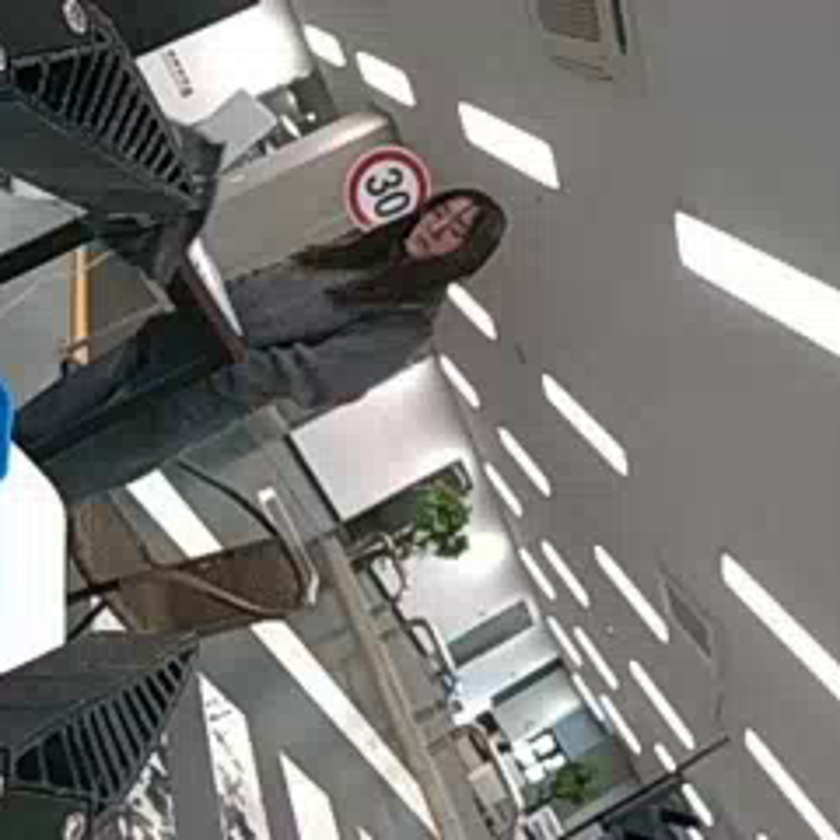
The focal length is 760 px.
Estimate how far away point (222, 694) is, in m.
3.257
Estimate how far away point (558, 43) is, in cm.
351.0
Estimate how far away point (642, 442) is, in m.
4.785
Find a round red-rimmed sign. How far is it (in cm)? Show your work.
Location: (386, 183)
Edges: (348, 199), (426, 166)
Apparent size = sqrt((426 - 348)**2 + (199 - 166)**2) = 85 px
Actual size ~ 43.5 cm
Distance from the camera = focal length * actual size / apparent size = 760 * 43.5 / 85 = 388.9 cm
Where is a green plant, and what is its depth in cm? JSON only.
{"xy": [439, 519], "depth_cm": 723.3}
